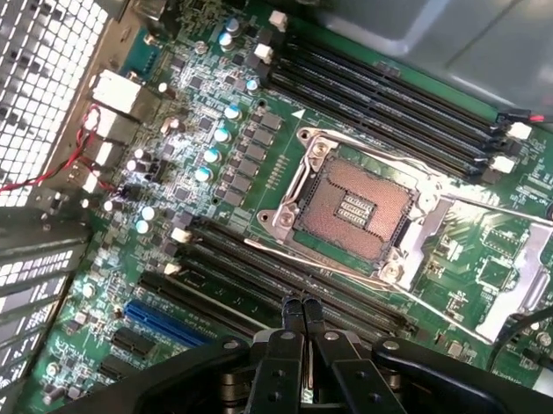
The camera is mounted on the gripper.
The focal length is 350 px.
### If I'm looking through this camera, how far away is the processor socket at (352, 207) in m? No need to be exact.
approximately 0.21 m

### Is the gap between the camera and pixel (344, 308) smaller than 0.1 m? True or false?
false

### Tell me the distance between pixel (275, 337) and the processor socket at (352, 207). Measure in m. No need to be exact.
approximately 0.12 m

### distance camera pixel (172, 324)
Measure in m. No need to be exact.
approximately 0.21 m

